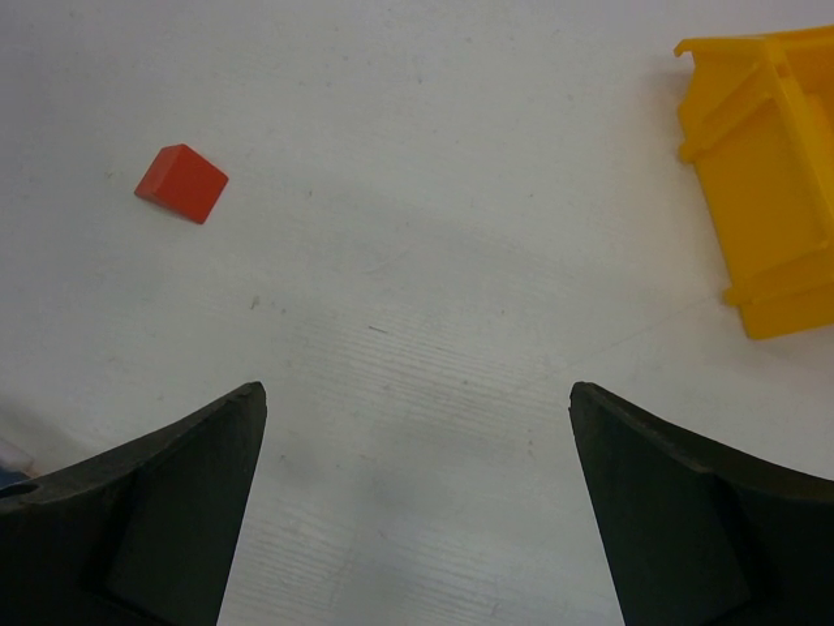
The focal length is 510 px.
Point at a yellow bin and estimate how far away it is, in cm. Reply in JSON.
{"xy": [769, 176], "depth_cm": 23.8}
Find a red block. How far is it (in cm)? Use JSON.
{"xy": [180, 183], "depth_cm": 24.3}
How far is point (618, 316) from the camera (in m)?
0.271
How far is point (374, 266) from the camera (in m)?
0.261
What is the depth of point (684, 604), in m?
0.086
